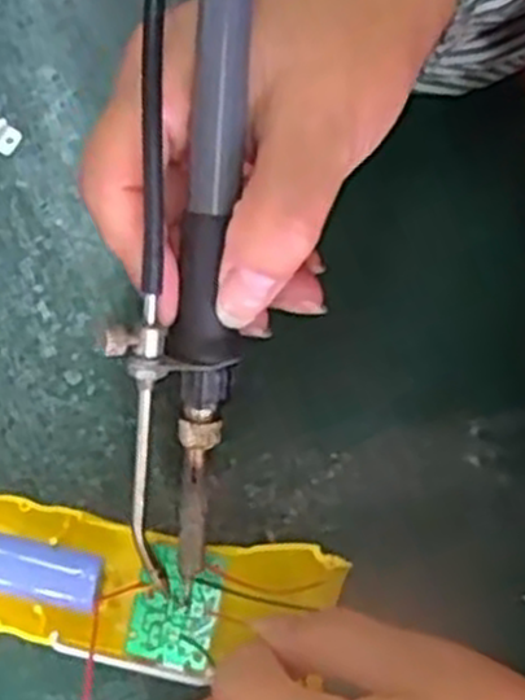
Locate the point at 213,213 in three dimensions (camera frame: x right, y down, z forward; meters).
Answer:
(-0.013, -0.034, 0.250)

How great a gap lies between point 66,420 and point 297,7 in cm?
15.3

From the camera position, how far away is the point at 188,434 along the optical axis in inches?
10.64

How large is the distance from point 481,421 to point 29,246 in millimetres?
169

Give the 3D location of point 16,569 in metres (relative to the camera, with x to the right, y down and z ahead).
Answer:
(-0.075, 0.067, 0.295)

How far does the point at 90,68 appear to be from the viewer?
36.0 centimetres

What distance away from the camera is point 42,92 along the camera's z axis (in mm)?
356

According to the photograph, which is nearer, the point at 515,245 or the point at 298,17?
the point at 298,17

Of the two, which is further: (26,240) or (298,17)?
(26,240)

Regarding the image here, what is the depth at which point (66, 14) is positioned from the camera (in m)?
0.364

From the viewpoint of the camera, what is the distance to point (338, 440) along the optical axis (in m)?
0.345

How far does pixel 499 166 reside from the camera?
35.9 cm

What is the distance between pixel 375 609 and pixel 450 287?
11.6cm

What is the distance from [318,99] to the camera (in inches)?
9.85

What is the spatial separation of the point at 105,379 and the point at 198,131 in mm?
116

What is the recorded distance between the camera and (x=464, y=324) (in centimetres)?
35.8

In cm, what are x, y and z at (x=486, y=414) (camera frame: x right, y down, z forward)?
(7.7, 2.2, 35.3)

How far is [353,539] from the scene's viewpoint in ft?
1.109

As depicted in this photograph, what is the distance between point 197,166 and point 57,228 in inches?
4.37
